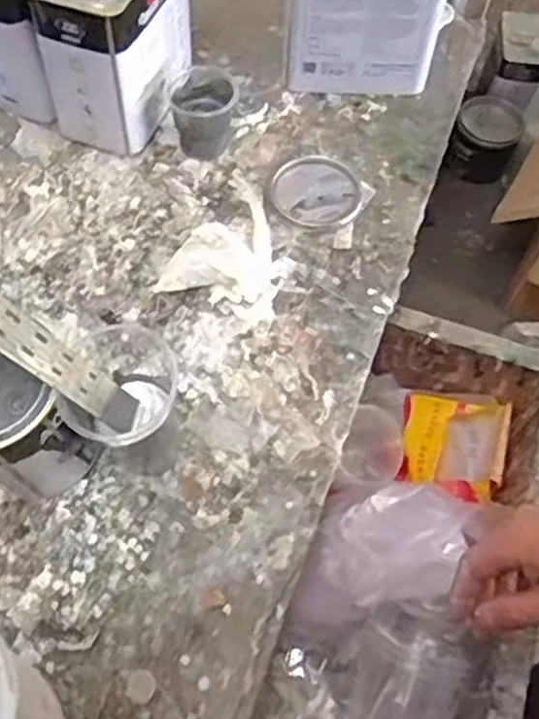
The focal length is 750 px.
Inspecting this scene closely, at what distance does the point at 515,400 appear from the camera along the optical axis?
33.28 inches

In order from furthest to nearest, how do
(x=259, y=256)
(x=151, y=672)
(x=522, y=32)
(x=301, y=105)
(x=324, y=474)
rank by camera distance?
1. (x=522, y=32)
2. (x=301, y=105)
3. (x=259, y=256)
4. (x=324, y=474)
5. (x=151, y=672)

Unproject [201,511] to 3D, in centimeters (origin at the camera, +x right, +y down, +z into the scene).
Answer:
(-5.7, 12.0, 62.6)

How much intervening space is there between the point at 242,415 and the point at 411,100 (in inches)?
17.03

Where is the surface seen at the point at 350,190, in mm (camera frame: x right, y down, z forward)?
(84, -177, 772)

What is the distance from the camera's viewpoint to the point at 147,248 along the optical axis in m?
0.735

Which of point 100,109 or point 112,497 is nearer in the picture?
point 112,497

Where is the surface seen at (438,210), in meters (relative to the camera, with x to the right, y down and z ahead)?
(0.391, -0.351, 1.744)

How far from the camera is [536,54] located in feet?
5.338

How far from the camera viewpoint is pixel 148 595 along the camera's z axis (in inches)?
23.59

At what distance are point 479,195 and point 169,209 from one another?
1.149 m

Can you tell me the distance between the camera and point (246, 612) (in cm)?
60.0

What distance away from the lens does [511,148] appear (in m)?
1.681

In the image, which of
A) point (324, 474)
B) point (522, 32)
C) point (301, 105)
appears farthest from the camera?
point (522, 32)

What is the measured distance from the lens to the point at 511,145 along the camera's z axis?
1682 millimetres

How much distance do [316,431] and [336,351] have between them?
0.081 m

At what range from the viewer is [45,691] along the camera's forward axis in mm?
389

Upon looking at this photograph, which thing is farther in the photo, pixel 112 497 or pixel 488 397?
pixel 488 397

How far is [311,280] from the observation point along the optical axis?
727mm

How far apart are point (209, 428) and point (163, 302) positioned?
0.434ft

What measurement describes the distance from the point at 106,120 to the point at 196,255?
0.652 feet
